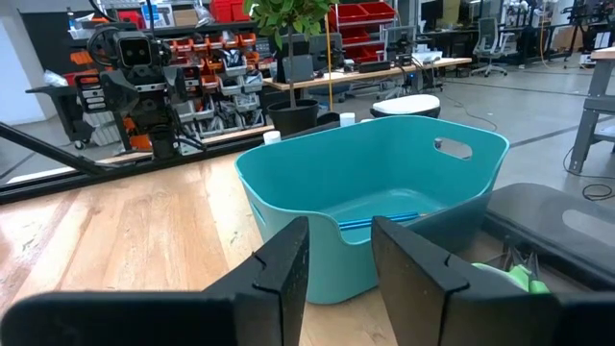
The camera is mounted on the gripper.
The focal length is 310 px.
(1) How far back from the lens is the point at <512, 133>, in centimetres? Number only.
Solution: 303.0
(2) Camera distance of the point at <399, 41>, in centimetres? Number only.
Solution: 305.9
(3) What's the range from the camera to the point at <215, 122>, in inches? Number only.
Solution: 89.7
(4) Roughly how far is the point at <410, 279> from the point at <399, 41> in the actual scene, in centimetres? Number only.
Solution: 338.9
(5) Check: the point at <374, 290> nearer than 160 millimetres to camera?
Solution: No
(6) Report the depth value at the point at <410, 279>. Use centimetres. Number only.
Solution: 7.4
